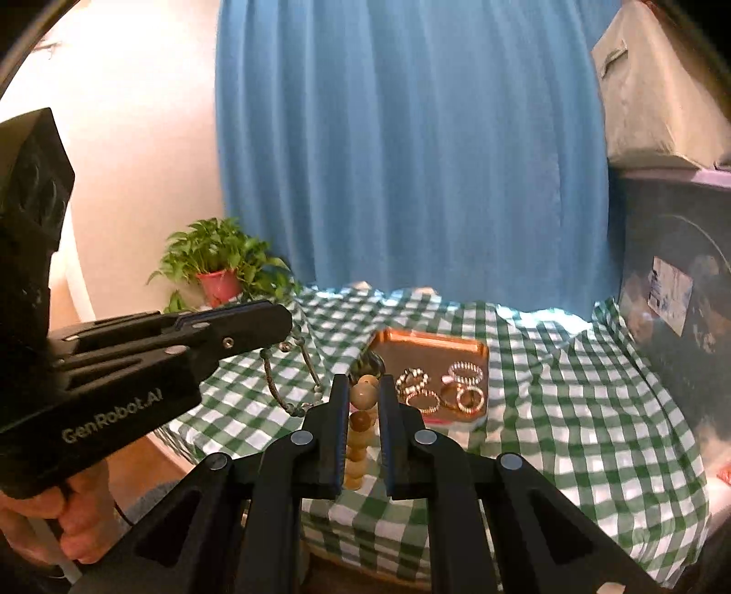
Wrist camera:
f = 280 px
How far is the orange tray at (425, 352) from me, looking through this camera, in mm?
579 millimeters

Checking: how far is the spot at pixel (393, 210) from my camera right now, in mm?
737 millimeters

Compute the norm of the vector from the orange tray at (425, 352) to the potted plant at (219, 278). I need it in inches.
24.6 inches

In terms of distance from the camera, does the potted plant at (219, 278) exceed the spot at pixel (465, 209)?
yep

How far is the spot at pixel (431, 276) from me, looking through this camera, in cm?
80.9 centimeters

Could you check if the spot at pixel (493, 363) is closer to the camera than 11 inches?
nope

